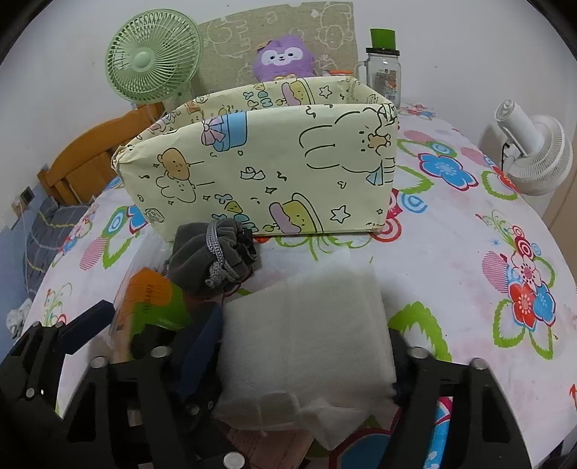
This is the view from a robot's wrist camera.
Q1. Compare the point at (348, 69) with the cartoon-papered box located at (254, 171): which one is closer to the camera? Use a full sentence.
A1. Comparing how far the point at (348, 69) and the cartoon-papered box located at (254, 171) are from the camera, the nearer is the cartoon-papered box located at (254, 171).

Q2. Compare the green-lidded jar located at (383, 71) with the floral tablecloth located at (459, 260): which one is closer to the camera? Use a full sentence.
A2. Comparing how far the green-lidded jar located at (383, 71) and the floral tablecloth located at (459, 260) are from the camera, the nearer is the floral tablecloth.

Q3. Compare the grey drawstring pouch located at (214, 253) with the point at (168, 358): which one is closer to the camera? Use a full sentence.
A3. Comparing how far the grey drawstring pouch located at (214, 253) and the point at (168, 358) are from the camera, the nearer is the point at (168, 358).

